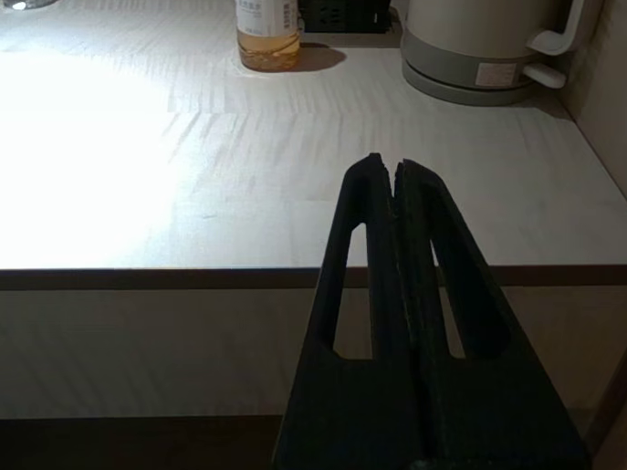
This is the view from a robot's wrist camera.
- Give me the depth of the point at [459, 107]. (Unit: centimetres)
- 54.0 cm, roughly.
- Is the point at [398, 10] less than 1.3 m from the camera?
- Yes.
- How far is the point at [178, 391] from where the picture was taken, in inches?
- The camera is 18.4 in from the point at [178, 391].
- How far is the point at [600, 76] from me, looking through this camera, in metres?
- Its depth is about 0.467 m.
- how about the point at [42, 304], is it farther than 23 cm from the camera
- Yes.
